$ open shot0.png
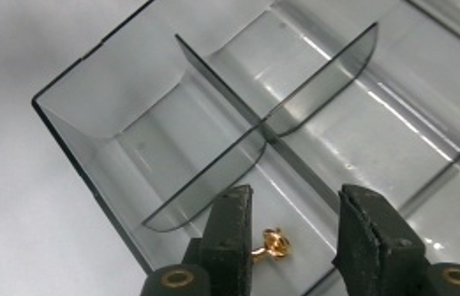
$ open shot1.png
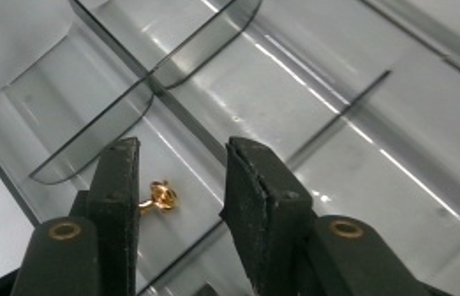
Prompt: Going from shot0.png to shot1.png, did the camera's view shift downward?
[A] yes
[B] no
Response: [A] yes

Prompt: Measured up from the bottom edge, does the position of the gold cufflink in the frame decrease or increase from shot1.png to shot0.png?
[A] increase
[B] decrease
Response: [B] decrease

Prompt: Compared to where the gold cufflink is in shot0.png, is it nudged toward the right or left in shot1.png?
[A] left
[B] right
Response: [A] left

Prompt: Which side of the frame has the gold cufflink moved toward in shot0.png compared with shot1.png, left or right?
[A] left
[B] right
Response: [B] right

